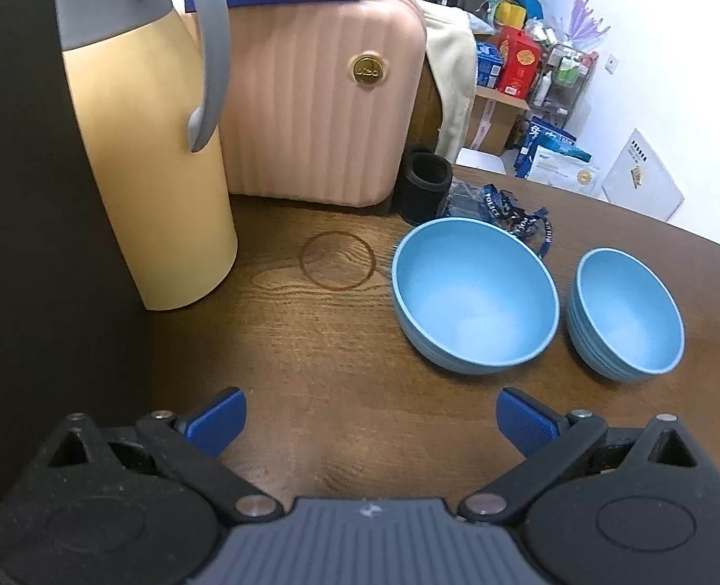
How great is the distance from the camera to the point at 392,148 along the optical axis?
37.1 cm

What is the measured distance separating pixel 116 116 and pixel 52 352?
14.3 cm

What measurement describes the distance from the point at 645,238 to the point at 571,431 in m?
0.613

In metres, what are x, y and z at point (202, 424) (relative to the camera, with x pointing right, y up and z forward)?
(-0.046, -0.038, 0.104)

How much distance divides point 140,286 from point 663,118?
164.7cm

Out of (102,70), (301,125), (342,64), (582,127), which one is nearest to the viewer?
(102,70)

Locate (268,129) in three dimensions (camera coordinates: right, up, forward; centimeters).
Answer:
(-9.0, 15.9, 35.5)

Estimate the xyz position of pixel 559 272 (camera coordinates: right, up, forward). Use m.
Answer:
(0.246, 0.025, 0.443)

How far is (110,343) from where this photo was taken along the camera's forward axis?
0.242 metres

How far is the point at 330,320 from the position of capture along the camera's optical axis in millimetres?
369

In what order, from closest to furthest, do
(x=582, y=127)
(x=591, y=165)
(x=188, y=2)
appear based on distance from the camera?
(x=188, y=2) → (x=591, y=165) → (x=582, y=127)

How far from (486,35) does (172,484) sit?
237.9cm

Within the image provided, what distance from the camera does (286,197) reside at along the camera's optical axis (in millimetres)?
430

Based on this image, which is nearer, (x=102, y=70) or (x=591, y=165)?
(x=102, y=70)

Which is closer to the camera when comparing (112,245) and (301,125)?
(112,245)

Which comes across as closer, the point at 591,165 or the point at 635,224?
the point at 635,224

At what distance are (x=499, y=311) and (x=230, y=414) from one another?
1.026 feet

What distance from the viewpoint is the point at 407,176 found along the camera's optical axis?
0.411 meters

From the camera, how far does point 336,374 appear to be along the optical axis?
339mm

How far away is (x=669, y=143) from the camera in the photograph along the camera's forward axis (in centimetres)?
102.0

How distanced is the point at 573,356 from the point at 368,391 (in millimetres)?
225

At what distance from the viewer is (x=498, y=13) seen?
6.263 ft

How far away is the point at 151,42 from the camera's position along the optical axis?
179mm
